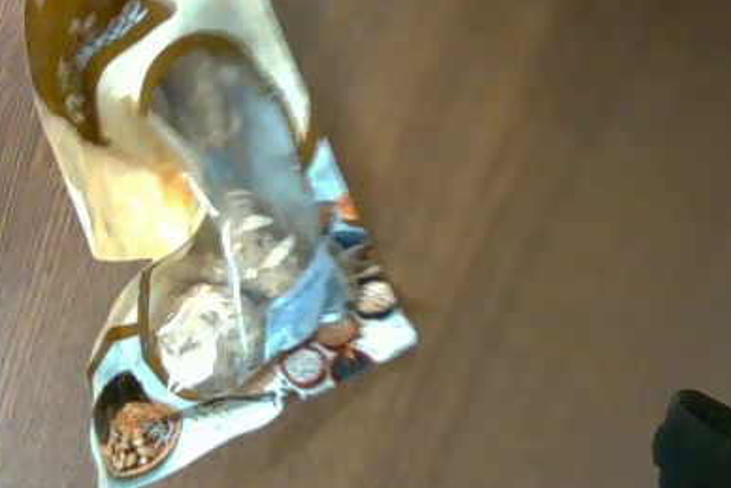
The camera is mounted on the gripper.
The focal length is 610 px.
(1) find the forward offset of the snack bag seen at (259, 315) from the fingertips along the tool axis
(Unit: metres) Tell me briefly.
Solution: Close to 0.118 metres.
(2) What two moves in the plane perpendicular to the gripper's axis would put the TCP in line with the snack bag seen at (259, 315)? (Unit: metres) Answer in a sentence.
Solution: Move the gripper 0.033 metres left and 0.061 metres down.
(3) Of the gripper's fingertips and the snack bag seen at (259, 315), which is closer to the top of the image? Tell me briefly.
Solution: The snack bag seen at (259, 315) is nearer the top of the image than the gripper's fingertips.
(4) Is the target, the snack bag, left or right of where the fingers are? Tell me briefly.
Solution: Left, that's it.
